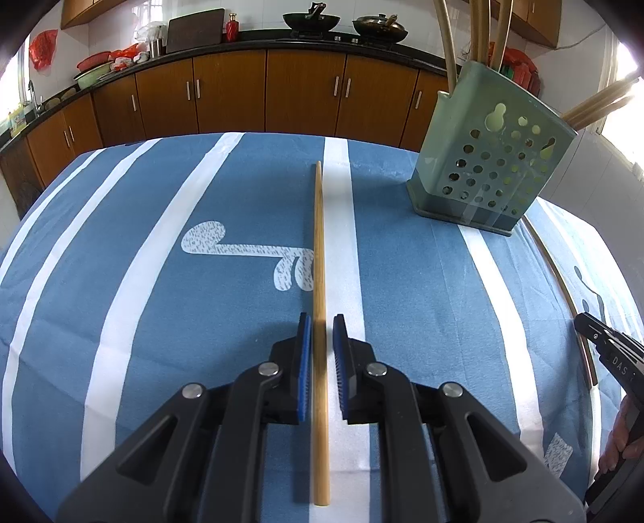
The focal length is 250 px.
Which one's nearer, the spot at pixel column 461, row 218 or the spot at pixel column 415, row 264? spot at pixel column 415, row 264
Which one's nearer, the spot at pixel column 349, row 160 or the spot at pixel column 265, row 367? spot at pixel column 265, row 367
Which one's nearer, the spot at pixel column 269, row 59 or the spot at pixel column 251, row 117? spot at pixel column 269, row 59
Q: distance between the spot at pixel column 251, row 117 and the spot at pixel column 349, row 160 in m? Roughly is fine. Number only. 1.13
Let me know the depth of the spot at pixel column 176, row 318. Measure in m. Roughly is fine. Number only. 0.12
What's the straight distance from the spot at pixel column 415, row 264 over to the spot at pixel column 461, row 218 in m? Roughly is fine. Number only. 0.09
